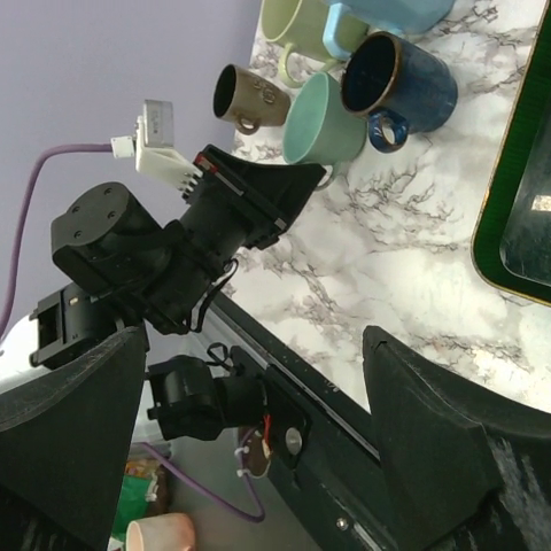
Prompt: In a left-right flipped copy of this image, is the gripper to the right or left of the light blue mug at pixel 395,17?
Response: right

Prompt: In pixel coordinates with the origin at the top-left and y increasing downward, which has the larger y value: the light blue mug at pixel 395,17 or the light green mug at pixel 323,134?
Response: the light green mug

Prompt: Is a small leftward camera yaw a good way to centre the dark green tray at pixel 502,186?
Response: no

Prompt: Seen from the wrist camera, if the gripper carried a box over to the light green mug at pixel 323,134, which way would the gripper move, left or right?
Response: right

